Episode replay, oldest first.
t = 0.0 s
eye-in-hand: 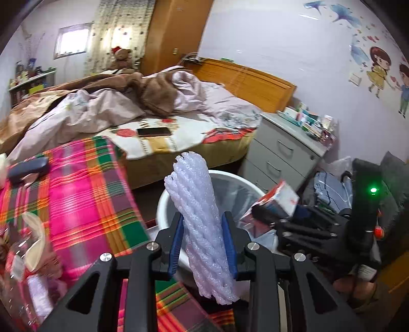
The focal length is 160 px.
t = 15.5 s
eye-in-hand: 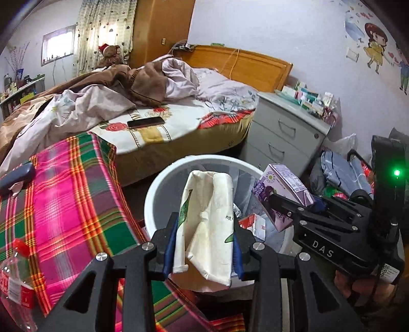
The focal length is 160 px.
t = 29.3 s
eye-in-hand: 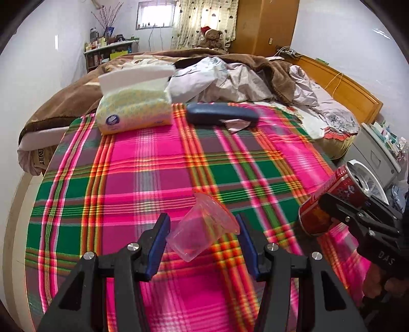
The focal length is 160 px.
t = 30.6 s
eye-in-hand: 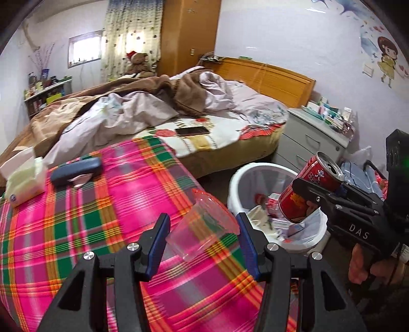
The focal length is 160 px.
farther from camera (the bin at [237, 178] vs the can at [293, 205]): the bin
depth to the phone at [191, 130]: 0.728 m
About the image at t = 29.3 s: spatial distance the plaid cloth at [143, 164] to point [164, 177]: 0.039 m
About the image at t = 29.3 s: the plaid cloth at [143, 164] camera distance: 0.205 m
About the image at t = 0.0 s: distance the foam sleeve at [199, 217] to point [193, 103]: 0.869 m
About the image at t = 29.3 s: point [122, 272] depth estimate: 0.055 m
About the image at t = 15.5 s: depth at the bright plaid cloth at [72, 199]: 0.187 m
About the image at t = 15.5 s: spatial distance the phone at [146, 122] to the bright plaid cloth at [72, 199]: 0.499 m
